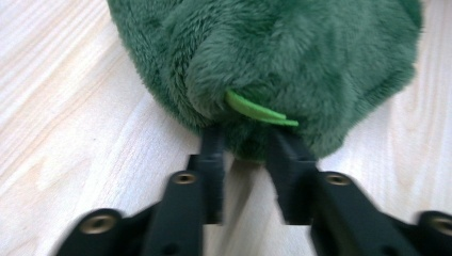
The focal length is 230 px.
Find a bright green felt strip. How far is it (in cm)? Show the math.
Position in the image: (256, 112)
Opposite edges: (225, 97), (287, 125)
Span in pixels = √((287 − 225)² + (125 − 97)²) = 68 px
Physical span ≈ 2.5 cm
Depth = focal length × physical span ÷ span in pixels = 230 × 2.5 ÷ 68 = 8.5 cm
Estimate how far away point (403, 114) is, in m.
0.149
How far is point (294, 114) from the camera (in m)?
0.083
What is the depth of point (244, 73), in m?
0.077
